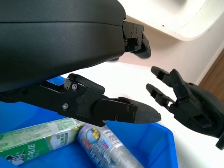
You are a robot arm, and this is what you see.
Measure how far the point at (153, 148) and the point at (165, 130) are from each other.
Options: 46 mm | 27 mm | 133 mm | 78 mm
46 mm
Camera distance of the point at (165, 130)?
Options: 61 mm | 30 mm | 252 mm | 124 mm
252 mm
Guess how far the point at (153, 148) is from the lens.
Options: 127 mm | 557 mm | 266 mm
266 mm
